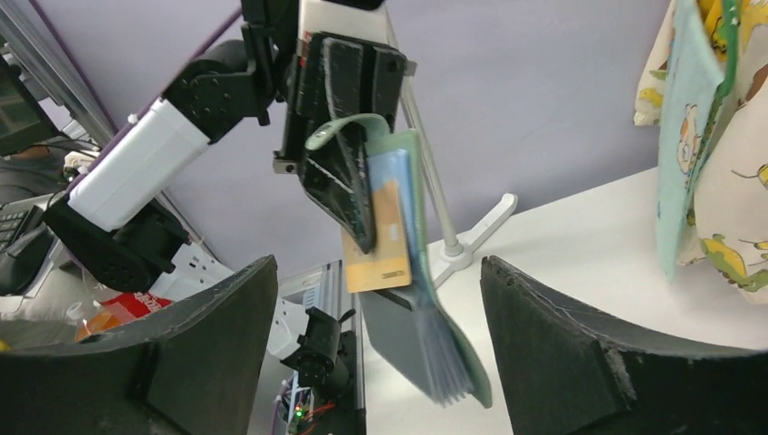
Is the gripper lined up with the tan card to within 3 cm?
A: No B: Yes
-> A
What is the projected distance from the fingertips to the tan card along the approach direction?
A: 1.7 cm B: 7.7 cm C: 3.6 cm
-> C
